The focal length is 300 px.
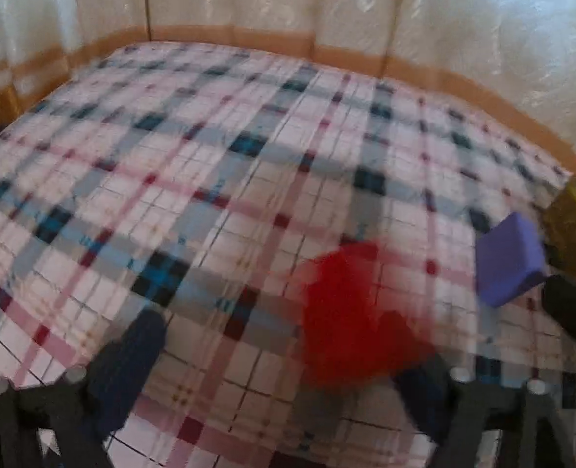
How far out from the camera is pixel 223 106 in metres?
0.222

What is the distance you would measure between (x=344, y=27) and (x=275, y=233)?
257 millimetres

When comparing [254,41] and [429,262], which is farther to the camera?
[254,41]

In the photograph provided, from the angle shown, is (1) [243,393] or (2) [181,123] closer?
(1) [243,393]

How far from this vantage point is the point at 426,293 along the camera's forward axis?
0.453ft

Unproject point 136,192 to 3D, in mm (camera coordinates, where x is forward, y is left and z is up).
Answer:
(156, 87, 24)

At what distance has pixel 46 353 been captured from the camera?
0.305ft

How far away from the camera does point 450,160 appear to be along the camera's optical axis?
0.218m

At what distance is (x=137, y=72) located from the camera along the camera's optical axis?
0.858ft

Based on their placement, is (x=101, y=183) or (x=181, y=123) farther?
(x=181, y=123)

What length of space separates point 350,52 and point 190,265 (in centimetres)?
28.6

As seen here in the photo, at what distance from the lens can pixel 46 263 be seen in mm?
119

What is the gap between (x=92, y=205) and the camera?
14.6 cm

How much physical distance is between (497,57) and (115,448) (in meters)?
0.450

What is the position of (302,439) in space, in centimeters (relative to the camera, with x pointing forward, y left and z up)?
(9.3, -0.6, -7.6)

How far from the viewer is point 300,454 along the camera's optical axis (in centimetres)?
8.9

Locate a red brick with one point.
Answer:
(352, 315)

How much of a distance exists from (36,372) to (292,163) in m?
0.183
